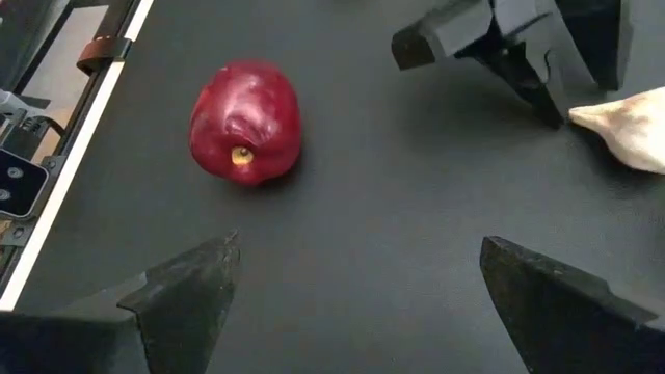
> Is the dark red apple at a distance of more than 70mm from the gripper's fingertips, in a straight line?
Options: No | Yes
Yes
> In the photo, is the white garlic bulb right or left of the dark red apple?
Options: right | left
right
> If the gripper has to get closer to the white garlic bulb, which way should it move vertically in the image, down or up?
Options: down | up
up
